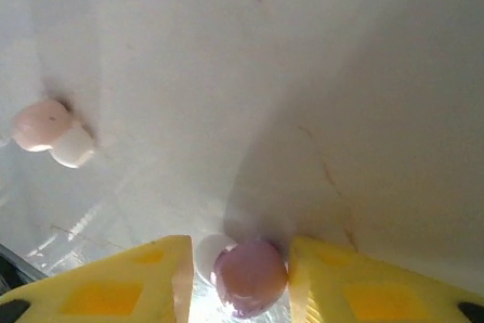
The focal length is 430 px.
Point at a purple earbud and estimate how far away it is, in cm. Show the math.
Position in the image: (251, 275)
Edges: (216, 291), (285, 264)
Span in the image = √((285 - 216)² + (291 - 264)²) = 74 px
Actual span ≈ 1.6 cm
Depth = focal length · actual span / span in the image = 430 · 1.6 / 74 = 9.3 cm
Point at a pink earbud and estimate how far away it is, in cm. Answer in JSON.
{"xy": [43, 124], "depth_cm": 12.2}
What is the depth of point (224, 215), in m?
0.105
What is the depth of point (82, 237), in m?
0.185
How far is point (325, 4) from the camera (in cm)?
6.0
